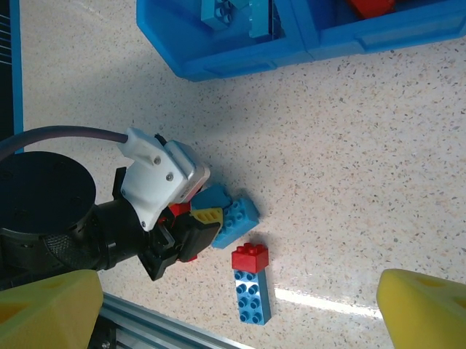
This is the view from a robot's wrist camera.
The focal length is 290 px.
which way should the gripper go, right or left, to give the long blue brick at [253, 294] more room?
left
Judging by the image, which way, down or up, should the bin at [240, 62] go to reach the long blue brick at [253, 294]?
down
